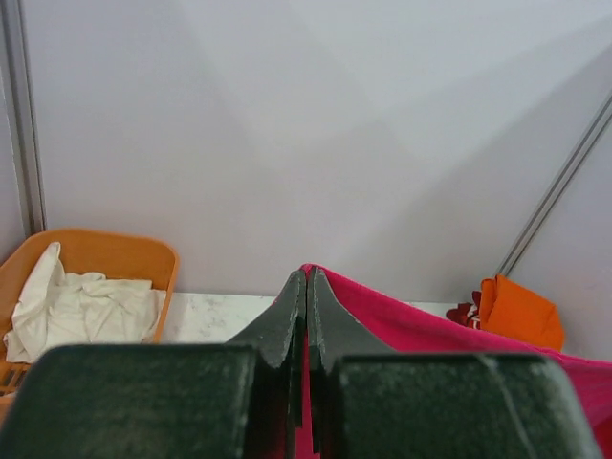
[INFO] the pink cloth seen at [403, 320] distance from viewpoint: 15.2 cm
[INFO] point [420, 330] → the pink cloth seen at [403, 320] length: 0.9 cm
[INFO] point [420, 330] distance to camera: 15.4 cm
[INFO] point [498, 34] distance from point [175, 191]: 72.1 cm
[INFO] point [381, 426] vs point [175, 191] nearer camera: point [381, 426]
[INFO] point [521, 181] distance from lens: 95.7 cm
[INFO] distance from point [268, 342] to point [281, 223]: 79.8 cm
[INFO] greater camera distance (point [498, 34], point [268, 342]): point [498, 34]
